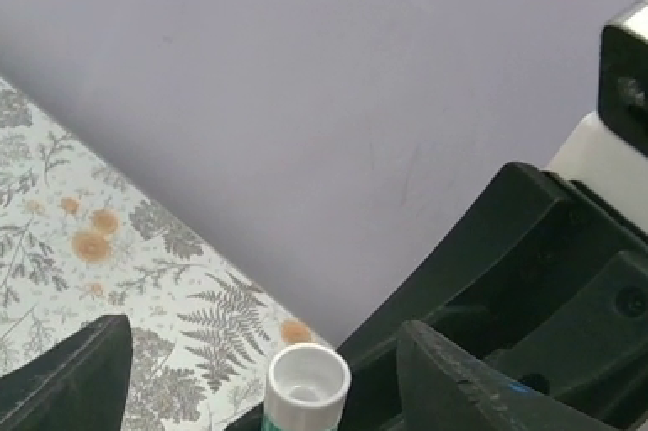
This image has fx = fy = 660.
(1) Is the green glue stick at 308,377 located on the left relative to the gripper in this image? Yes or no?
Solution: no
